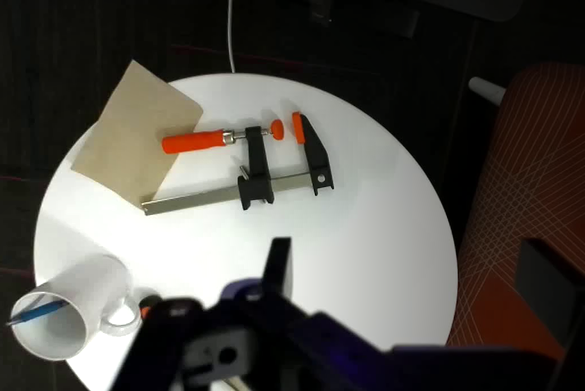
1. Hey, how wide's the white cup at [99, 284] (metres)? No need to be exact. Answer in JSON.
{"answer_m": 0.09}
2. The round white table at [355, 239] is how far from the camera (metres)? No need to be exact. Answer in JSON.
{"answer_m": 0.58}
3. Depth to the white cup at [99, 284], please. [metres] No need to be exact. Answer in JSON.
{"answer_m": 0.53}
